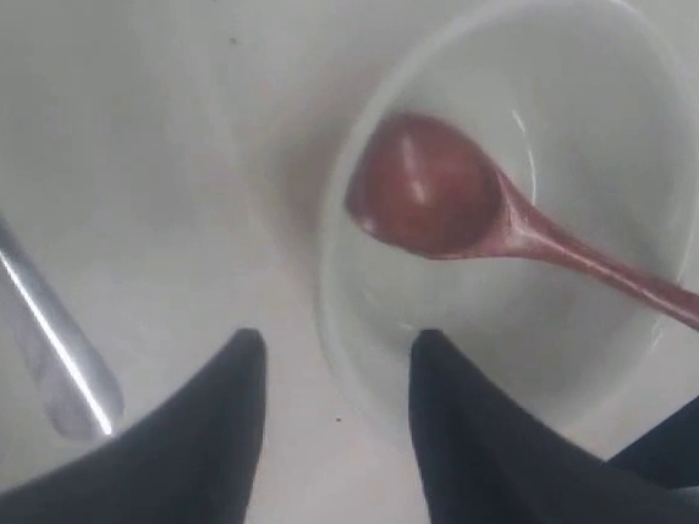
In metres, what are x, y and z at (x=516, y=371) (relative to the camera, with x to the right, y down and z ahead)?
(0.054, 0.036, 0.200)

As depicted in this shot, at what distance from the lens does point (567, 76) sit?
182 millimetres

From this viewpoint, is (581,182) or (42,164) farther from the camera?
(581,182)

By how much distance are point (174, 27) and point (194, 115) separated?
22 millimetres

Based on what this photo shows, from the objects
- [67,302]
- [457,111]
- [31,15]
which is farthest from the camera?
[457,111]

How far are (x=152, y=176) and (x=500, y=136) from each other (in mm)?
110

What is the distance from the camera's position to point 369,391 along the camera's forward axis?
0.21 m

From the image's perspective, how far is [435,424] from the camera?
107mm

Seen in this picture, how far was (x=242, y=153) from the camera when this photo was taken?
16.6 cm

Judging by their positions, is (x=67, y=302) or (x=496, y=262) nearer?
(x=67, y=302)

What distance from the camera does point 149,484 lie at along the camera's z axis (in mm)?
62

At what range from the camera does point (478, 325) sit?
0.21 meters

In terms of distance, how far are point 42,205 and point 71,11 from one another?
4.7 centimetres

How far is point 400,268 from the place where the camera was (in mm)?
196

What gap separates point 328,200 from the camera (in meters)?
0.18

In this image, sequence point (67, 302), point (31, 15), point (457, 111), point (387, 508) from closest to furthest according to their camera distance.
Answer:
point (31, 15) → point (67, 302) → point (457, 111) → point (387, 508)

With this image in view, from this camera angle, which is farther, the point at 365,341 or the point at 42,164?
the point at 365,341

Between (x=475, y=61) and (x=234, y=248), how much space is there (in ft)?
0.30

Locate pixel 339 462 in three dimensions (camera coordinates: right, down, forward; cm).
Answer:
(-0.4, 6.9, 21.4)

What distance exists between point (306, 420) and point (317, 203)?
0.07 meters

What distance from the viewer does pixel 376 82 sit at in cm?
17.6

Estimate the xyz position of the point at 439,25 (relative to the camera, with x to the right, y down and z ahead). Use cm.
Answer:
(2.7, -7.1, 17.8)

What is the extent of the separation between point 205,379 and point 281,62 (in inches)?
3.99
